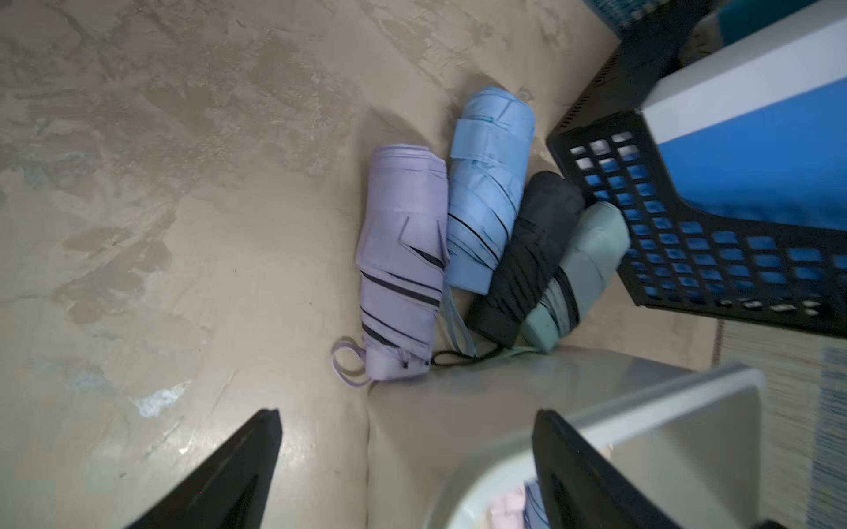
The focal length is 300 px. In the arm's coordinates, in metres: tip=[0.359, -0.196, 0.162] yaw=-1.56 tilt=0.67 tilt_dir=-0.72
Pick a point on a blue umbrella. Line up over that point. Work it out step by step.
Blue umbrella: pixel (490, 191)
Going straight down, the gripper lands at: (322, 332)
Offset right in the image ≈ 0.122 m
Offset up in the image ≈ 0.099 m
Image right, in the arm's axes = (cos(yaw), sin(yaw)) = (cos(-1.56), sin(-1.56)) = (0.011, -1.000)
Image up, in the arm's axes = (-sin(yaw), cos(yaw)) = (1.000, 0.011)
Move = offset right * image right + offset up * image up = 0.122 * (0.011, -1.000) + 0.099 * (1.000, 0.011) = (0.100, -0.121) m
New position = tip + move = (0.359, -0.196) + (0.100, -0.121) = (0.459, -0.317) m
Length of the move = sqrt(0.100^2 + (-0.121)^2) = 0.157 m
Lined up before moving (within 0.02 m)? 0.157 >= 0.02, so no
